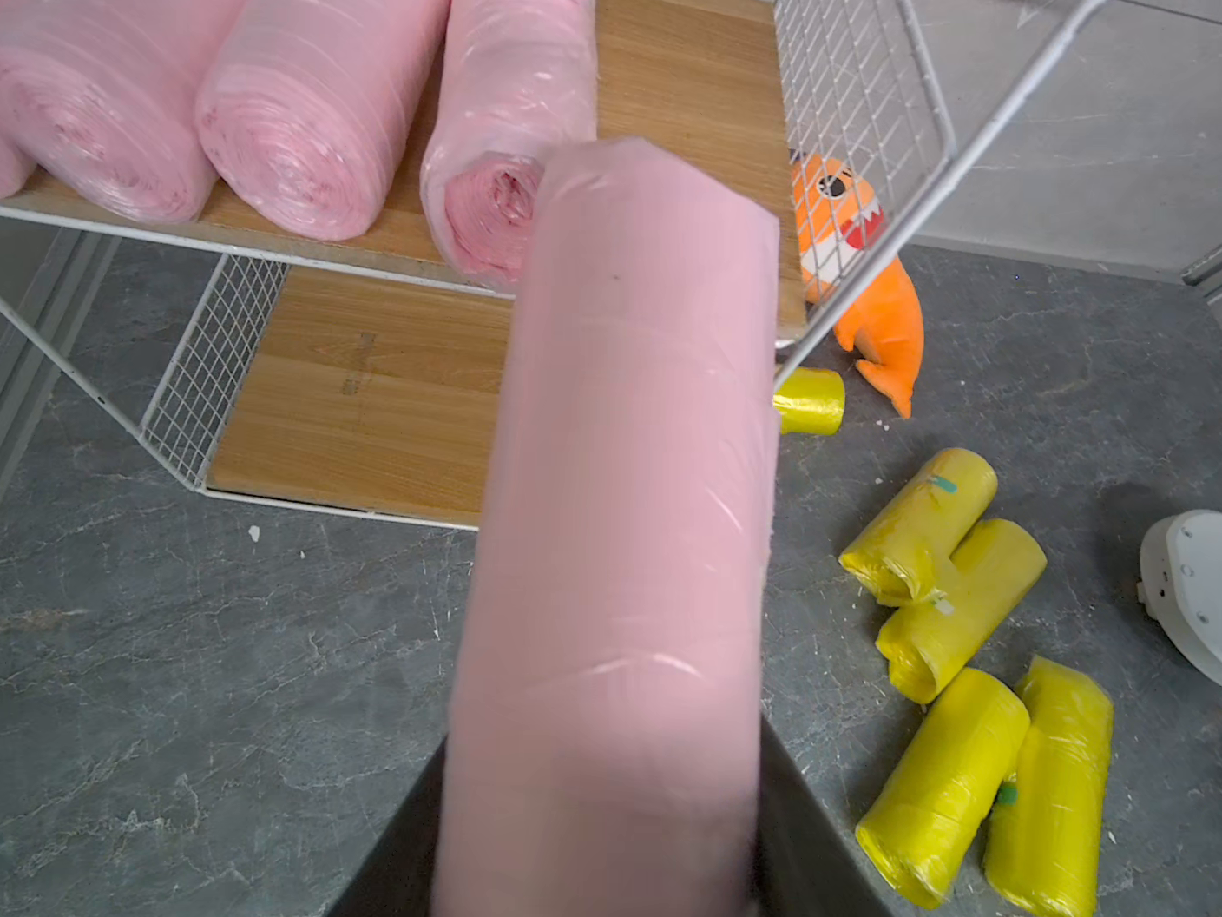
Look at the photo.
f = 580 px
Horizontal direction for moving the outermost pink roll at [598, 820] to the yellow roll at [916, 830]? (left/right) right
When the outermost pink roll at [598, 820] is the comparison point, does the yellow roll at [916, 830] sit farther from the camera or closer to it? farther
